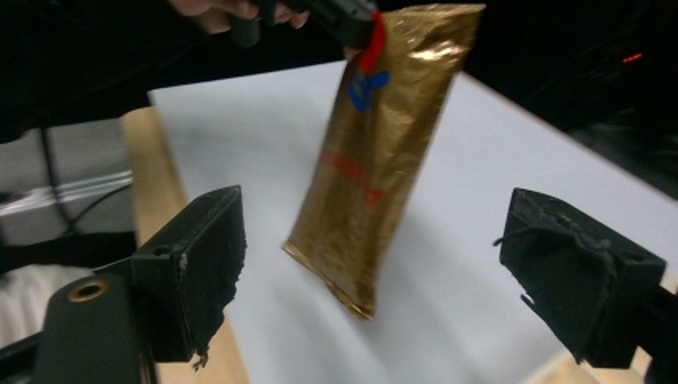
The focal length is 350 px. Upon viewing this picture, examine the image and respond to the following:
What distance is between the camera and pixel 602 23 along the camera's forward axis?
1236mm

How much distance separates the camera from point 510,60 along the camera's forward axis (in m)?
1.354

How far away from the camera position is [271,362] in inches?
9.79

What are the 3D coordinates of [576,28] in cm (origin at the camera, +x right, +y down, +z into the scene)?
(87.7, -60.3, 127.0)

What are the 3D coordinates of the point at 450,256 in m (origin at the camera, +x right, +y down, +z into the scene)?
(0.105, 0.062, 0.328)

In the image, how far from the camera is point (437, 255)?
32.8cm

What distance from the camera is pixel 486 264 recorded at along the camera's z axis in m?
0.323

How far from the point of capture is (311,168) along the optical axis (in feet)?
1.345

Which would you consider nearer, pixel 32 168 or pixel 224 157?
pixel 224 157

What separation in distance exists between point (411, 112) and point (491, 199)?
0.853ft

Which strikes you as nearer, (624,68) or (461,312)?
(461,312)

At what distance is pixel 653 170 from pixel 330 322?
73.87 inches

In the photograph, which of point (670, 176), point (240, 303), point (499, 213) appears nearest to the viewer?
point (240, 303)

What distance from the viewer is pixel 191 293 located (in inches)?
2.66

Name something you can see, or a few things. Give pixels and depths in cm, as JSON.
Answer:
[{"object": "gold foil packet", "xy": [382, 144], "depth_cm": 18.1}]

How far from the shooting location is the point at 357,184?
0.207 meters

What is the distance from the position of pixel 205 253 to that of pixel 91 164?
1565 millimetres

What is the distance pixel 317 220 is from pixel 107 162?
4.654ft
